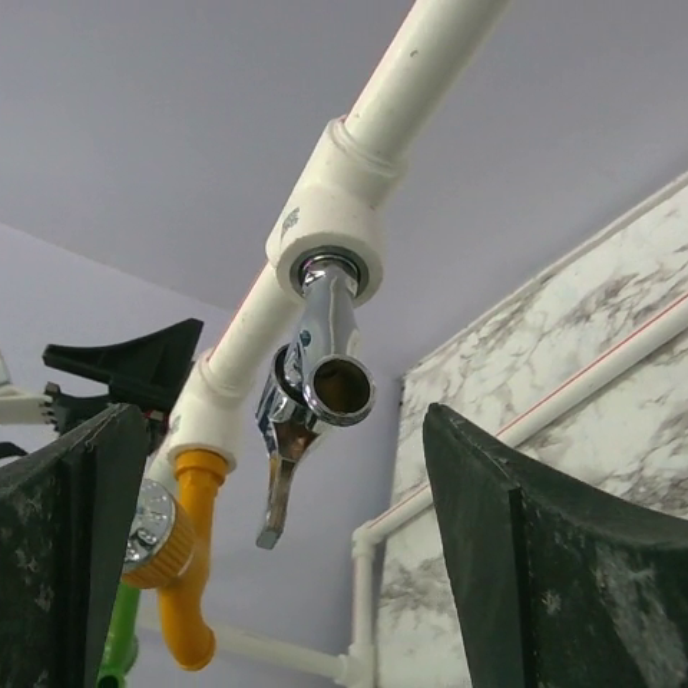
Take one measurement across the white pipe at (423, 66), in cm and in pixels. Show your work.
Real size ~ 2.1 cm
Endpoints: (391, 44), (449, 84)
Size in pixels = sqrt((449 - 391)**2 + (84 - 44)**2) = 70 px
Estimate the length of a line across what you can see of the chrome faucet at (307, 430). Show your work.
Real size ~ 9.1 cm
Endpoints: (272, 546), (356, 269)
Size in pixels = sqrt((356 - 272)**2 + (546 - 269)**2) = 289 px
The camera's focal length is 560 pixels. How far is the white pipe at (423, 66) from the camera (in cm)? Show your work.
Distance from the camera = focal length * real size / size in pixels = 560 * 2.1 / 70 = 16.8 cm
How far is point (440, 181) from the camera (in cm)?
63.1
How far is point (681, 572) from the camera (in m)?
0.047
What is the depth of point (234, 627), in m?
0.723
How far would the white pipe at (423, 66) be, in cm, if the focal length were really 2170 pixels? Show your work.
Distance from the camera = focal length * real size / size in pixels = 2170 * 2.1 / 70 = 65.1 cm
